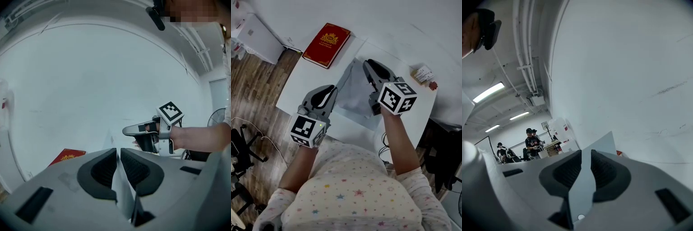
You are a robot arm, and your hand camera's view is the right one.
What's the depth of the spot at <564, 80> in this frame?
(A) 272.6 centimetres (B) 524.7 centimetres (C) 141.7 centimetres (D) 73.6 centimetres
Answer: (D)
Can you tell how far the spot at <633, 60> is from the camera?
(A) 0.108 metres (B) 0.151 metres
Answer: (B)
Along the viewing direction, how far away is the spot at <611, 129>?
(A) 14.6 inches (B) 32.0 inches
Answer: (A)
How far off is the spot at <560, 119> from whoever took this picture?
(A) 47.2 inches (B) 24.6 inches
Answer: (A)
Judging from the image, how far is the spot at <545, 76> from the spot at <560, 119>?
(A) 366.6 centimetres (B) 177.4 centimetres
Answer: (B)
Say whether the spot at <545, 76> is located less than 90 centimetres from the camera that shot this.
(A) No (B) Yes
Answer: (A)
